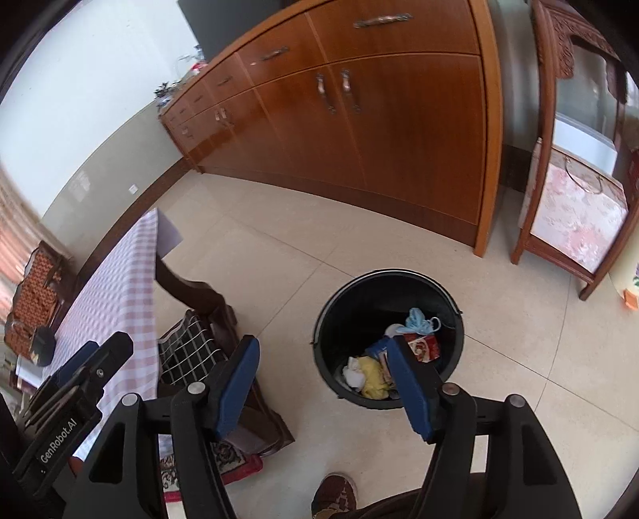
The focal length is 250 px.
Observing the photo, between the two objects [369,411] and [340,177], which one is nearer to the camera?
[369,411]

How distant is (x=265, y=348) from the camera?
704mm

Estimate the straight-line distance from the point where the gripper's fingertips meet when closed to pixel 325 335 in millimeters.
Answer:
293

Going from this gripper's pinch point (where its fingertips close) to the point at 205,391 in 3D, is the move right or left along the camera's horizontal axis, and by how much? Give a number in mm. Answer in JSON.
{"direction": "left", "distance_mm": 41}

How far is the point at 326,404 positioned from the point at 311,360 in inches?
5.18

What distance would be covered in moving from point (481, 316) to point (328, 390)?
1.455 feet

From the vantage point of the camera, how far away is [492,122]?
32.8 centimetres

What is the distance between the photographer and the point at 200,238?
1250 millimetres

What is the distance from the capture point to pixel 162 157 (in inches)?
80.55

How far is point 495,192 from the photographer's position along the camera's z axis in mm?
450

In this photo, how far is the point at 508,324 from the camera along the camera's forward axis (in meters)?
0.496

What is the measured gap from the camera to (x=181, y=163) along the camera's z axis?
2.229 m

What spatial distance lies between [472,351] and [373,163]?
597mm

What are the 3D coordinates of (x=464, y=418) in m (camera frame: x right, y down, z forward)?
(0.044, 0.045, 0.057)

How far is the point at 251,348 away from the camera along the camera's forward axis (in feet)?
0.343

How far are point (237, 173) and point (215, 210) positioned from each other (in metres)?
0.308

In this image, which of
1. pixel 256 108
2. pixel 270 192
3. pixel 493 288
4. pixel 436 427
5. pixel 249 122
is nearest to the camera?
pixel 436 427

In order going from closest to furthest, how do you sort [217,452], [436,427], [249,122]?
[436,427] → [217,452] → [249,122]

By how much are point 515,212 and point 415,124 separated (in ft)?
1.761

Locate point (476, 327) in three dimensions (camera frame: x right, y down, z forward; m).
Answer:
(0.396, 0.136, 0.529)

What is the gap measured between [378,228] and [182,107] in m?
1.502

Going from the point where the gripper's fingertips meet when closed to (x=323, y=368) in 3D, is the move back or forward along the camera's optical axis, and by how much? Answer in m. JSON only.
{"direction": "forward", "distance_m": 0.237}

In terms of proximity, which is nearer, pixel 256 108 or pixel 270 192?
pixel 256 108

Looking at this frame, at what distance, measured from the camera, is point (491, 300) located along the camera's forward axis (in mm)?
551

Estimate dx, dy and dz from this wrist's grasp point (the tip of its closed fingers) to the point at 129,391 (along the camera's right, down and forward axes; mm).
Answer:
(-220, 96, 61)

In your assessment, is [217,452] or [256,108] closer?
[217,452]

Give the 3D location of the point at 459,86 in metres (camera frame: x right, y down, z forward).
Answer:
(0.271, -0.372, 0.318)
